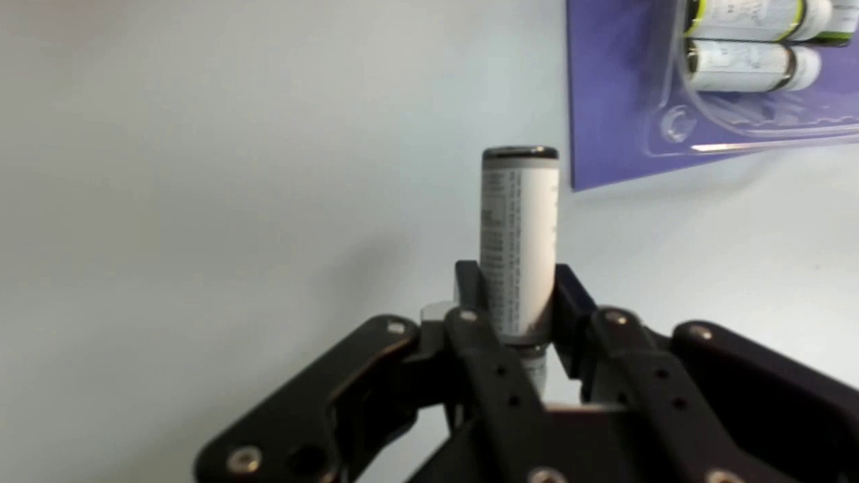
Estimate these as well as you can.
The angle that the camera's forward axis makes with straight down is 28 deg.
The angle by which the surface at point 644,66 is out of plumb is 89 deg.
